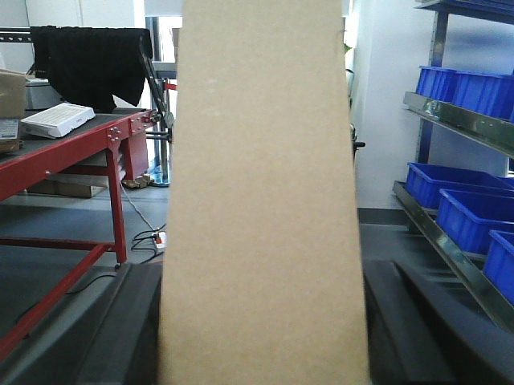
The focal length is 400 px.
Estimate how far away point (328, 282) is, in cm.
8.5
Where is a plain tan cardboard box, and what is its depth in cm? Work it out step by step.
Location: (261, 160)
Edge pixels: (171, 192), (354, 192)
Apparent span = 354 − 171 = 183 px
Actual span ≈ 4.1 cm
Depth = focal length × actual span / apparent span = 400 × 4.1 / 183 = 9.0 cm
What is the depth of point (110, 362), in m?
0.069
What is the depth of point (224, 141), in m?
0.092
